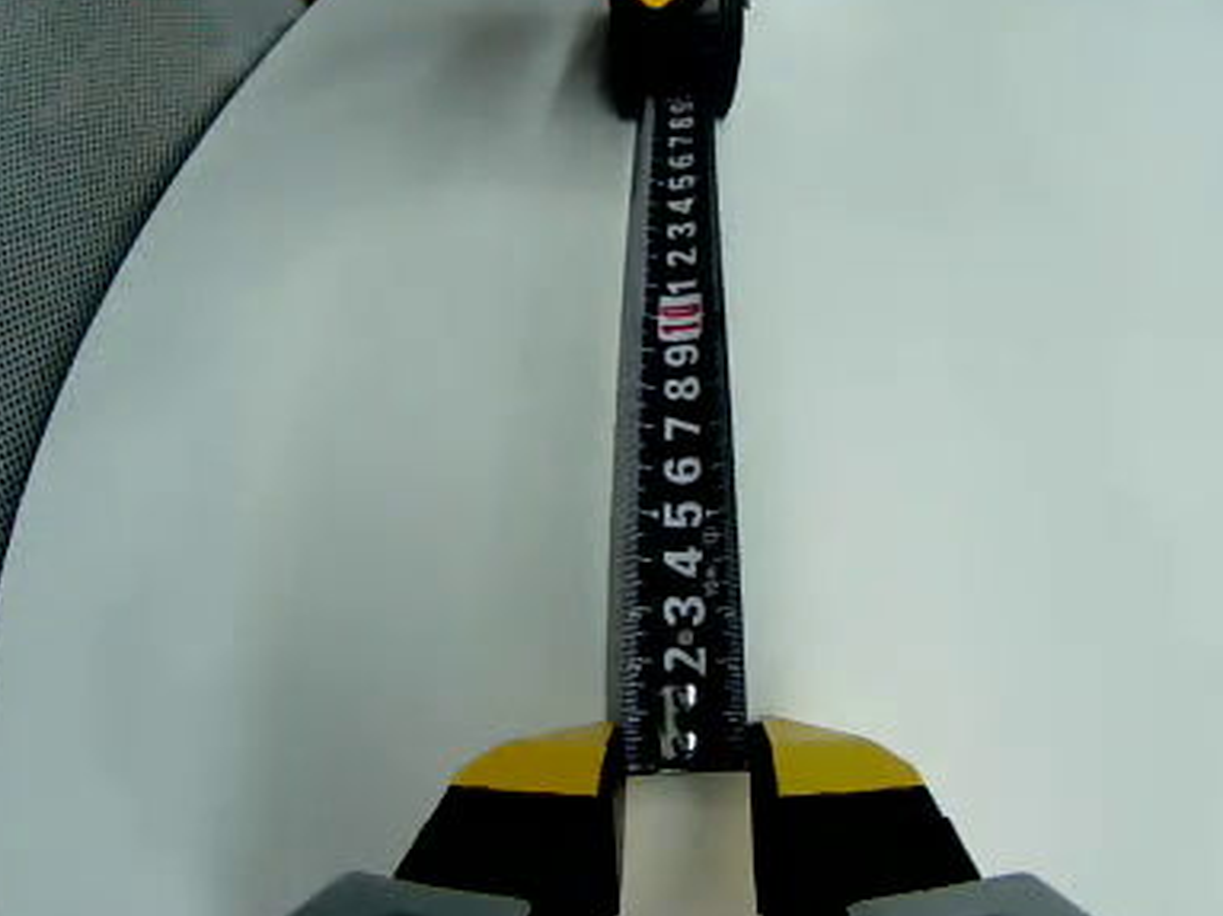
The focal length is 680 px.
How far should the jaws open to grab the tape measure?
24 millimetres
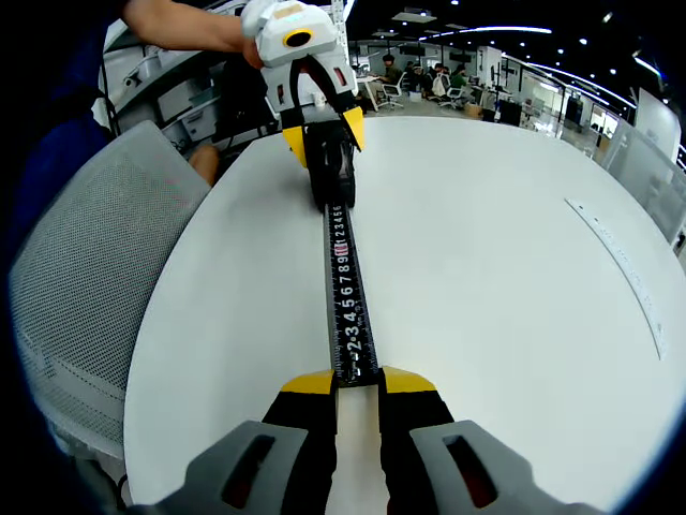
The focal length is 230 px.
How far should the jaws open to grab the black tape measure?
23 millimetres
